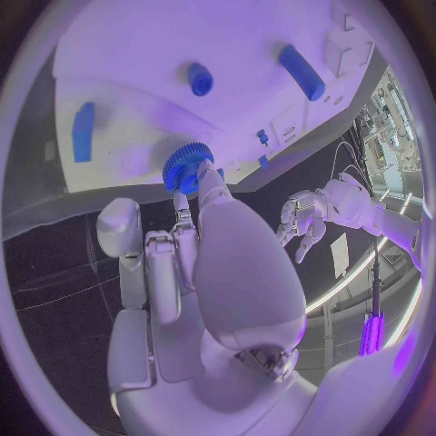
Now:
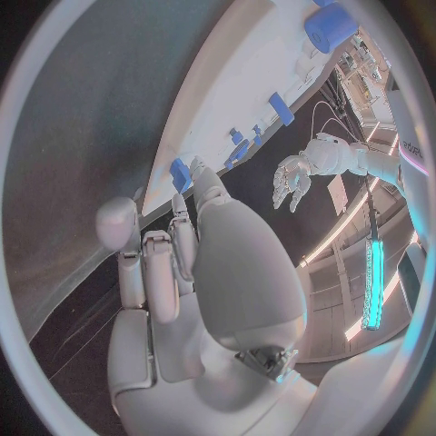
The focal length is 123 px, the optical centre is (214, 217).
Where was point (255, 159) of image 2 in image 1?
[260, 195]
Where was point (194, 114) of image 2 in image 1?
moved
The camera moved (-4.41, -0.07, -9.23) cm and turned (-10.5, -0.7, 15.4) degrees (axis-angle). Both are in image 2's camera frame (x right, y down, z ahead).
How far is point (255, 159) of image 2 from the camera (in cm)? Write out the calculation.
Same point in image 1: (260, 195)
Lens distortion: too large to triangulate
Depth: about 95.8 cm
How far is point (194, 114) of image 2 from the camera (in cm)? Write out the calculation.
Same point in image 1: it moved, so can't triangulate
Depth: about 6.8 cm
